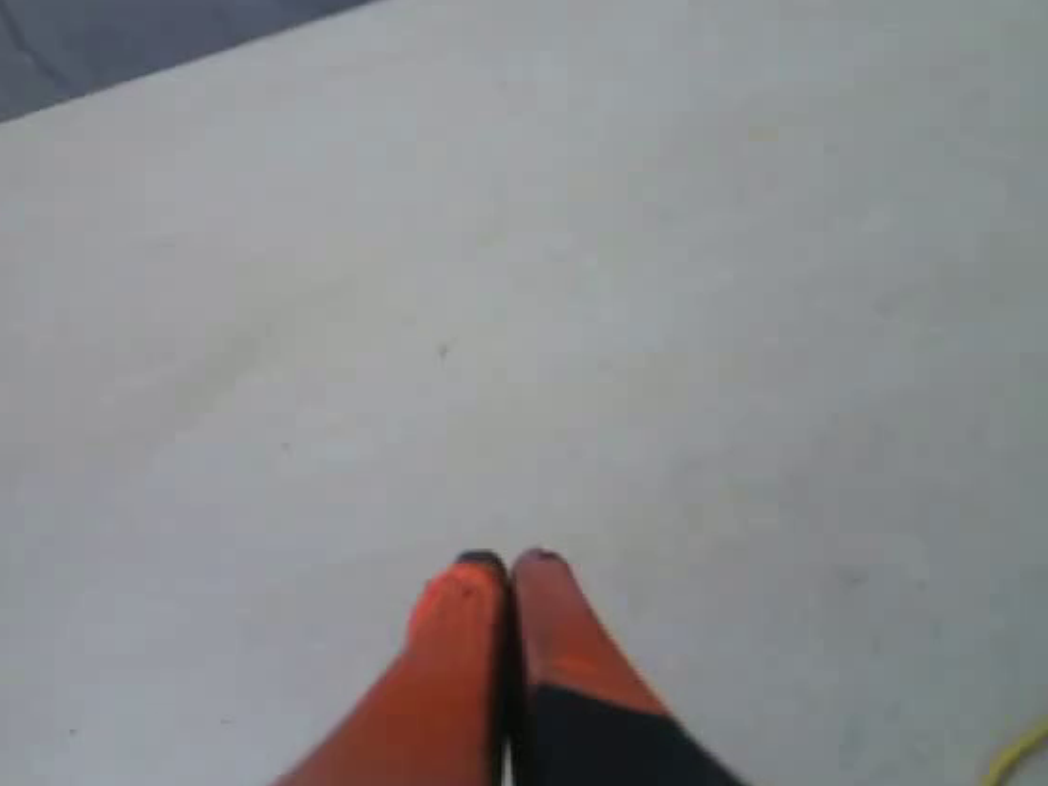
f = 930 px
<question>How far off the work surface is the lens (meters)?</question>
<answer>The camera is at 0.375 m.</answer>
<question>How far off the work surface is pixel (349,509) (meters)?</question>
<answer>Its height is 0.000 m.</answer>
